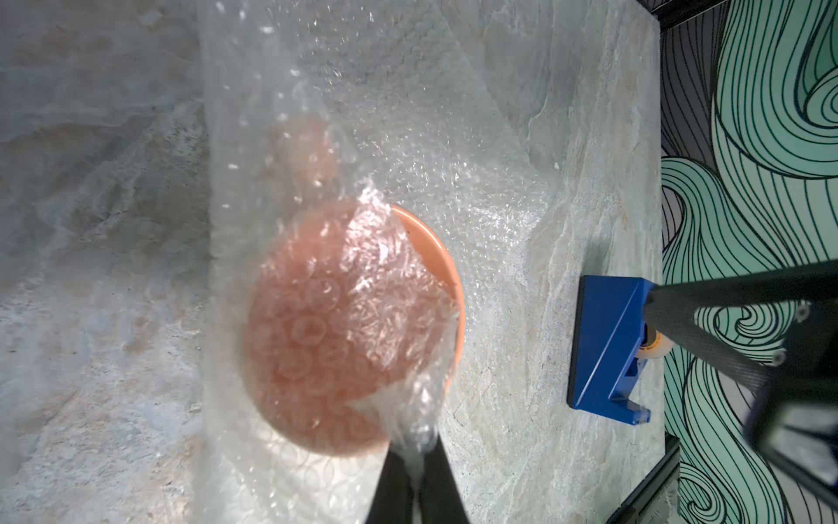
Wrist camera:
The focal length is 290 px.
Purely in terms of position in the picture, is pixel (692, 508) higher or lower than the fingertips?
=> lower
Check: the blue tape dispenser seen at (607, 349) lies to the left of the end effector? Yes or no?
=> no
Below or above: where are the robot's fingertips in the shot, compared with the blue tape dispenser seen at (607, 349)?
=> below
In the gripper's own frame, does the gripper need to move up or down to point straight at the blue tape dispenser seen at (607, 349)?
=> down
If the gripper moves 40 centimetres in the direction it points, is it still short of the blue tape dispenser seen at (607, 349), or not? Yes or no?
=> no
